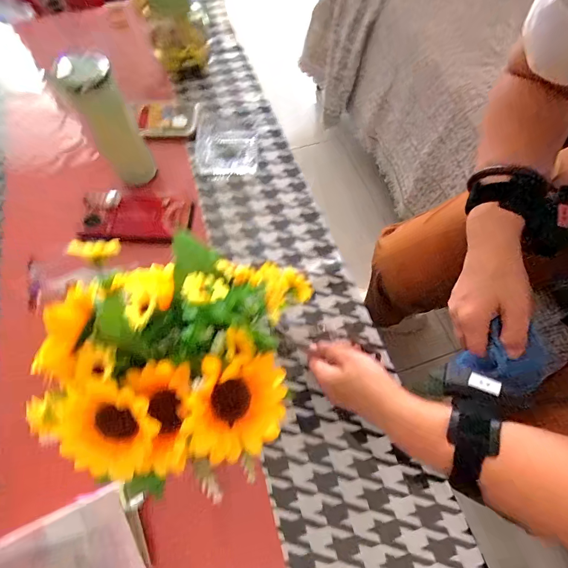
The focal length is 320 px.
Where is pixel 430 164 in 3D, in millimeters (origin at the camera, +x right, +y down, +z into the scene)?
(339, -275, 748)

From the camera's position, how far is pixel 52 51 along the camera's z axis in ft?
2.599

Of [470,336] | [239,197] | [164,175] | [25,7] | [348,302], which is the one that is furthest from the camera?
[25,7]

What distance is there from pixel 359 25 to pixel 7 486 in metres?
1.081

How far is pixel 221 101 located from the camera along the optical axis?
0.598 m

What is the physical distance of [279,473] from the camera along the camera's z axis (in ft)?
1.191

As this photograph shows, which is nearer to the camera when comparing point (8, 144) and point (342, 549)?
point (342, 549)

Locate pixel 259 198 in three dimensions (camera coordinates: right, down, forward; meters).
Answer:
(-0.039, -0.137, 0.515)

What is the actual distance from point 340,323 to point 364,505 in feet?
0.669

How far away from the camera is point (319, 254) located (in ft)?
1.558

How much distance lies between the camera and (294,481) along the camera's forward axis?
1.183 feet

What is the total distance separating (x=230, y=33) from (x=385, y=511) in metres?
0.870

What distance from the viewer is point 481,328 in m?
0.319

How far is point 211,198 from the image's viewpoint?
513mm

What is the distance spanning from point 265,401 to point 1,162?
0.590 meters

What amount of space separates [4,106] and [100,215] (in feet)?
1.037

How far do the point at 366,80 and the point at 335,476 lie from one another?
0.993 meters

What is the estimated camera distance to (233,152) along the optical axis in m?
0.545

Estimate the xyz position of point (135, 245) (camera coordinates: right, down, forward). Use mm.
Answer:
(-219, -56, 478)

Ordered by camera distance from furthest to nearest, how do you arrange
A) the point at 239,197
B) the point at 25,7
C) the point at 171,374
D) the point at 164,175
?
1. the point at 25,7
2. the point at 164,175
3. the point at 239,197
4. the point at 171,374

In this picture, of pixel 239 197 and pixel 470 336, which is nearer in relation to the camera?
pixel 470 336

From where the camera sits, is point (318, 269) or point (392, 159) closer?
point (318, 269)

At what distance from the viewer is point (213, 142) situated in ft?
1.793
